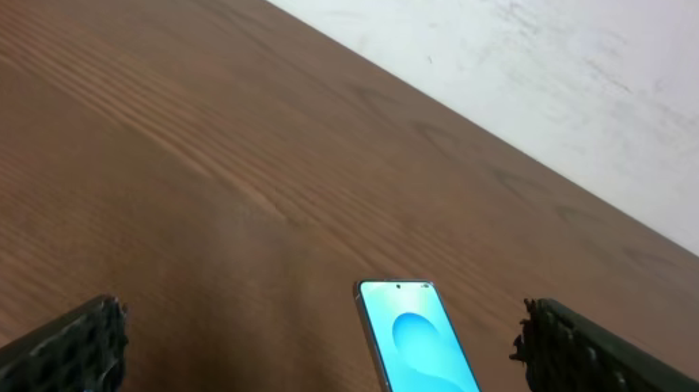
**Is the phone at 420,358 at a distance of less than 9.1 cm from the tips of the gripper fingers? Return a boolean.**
False

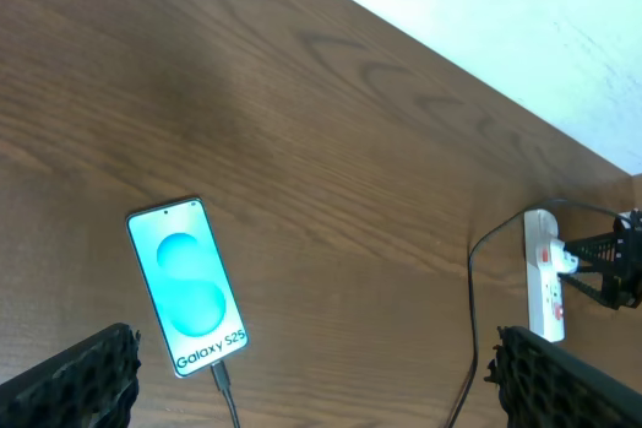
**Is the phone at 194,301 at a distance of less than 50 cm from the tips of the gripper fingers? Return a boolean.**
True

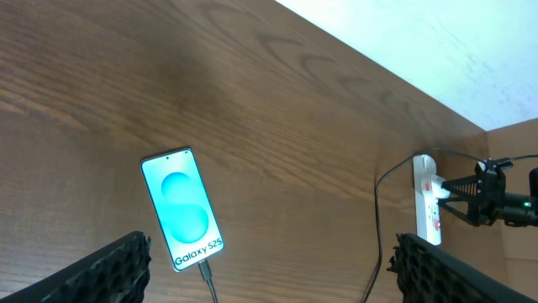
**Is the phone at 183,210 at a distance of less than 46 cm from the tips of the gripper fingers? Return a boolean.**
True

